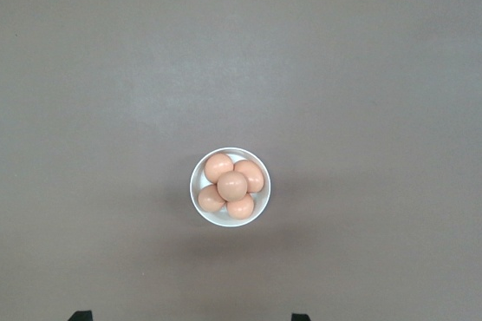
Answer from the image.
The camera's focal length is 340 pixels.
If the gripper swept sideways toward the orange-brown egg located at (246, 167), which of its sides, left or right, would the gripper reach last, as seen from the camera?
Answer: right
If the gripper must move toward the orange-brown egg located at (246, 167), should it shift left or right in this view?
Answer: right
